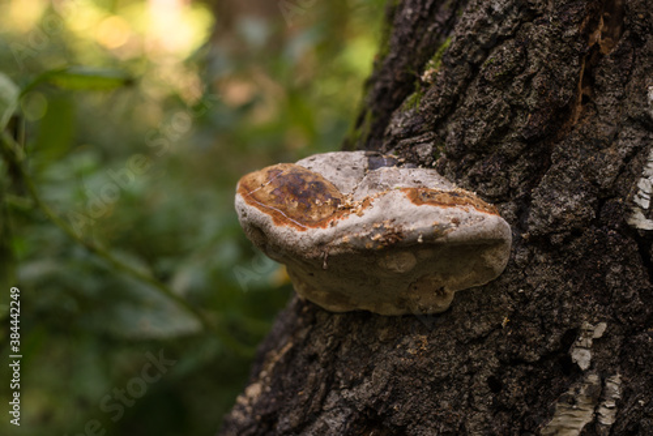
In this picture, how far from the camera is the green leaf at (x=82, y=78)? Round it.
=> 19 inches
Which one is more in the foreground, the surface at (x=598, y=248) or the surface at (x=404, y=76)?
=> the surface at (x=598, y=248)
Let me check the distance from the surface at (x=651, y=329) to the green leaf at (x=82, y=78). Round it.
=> 16 inches
